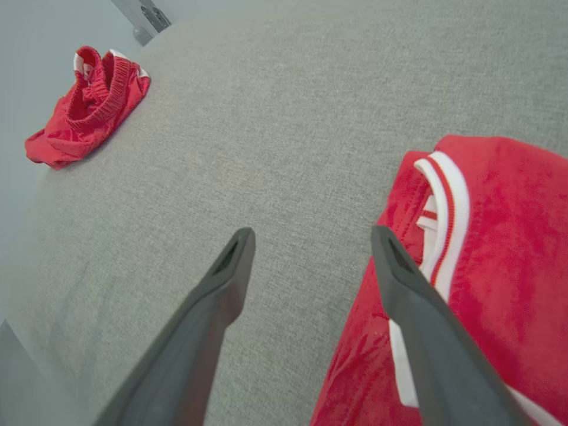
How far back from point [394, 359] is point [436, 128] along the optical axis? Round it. 0.05 m farther.
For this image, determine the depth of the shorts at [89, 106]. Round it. 0.36 m, roughly.
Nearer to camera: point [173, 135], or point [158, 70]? Point [173, 135] is nearer the lens.
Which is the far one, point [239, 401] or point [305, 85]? Point [305, 85] lies farther out.
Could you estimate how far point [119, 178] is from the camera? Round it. Looks like 0.31 m.
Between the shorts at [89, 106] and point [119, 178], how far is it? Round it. Estimated: 0.12 m.
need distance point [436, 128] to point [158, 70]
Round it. Best guess: 0.36 m.
